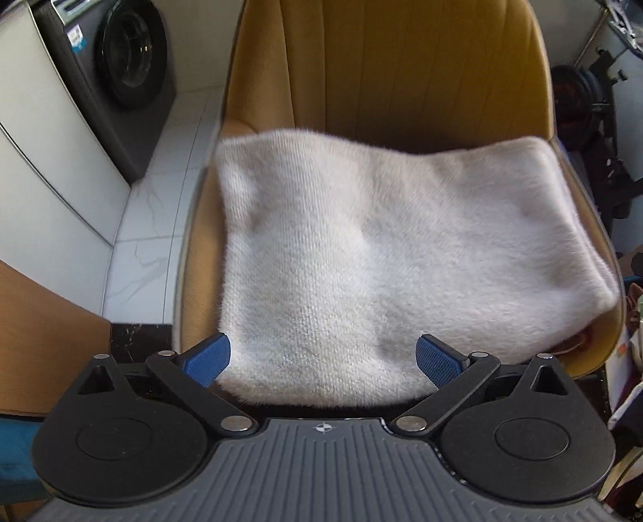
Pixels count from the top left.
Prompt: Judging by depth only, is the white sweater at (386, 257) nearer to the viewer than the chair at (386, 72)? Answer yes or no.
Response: Yes

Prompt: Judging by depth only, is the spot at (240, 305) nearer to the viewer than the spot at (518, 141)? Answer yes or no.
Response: Yes

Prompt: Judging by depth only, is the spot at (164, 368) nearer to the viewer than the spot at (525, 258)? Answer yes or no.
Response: Yes

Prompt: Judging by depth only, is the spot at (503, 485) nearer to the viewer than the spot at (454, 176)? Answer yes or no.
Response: Yes

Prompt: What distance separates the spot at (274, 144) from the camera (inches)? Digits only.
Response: 10.0

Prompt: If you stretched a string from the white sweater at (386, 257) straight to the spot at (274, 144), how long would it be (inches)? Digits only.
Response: 5.5

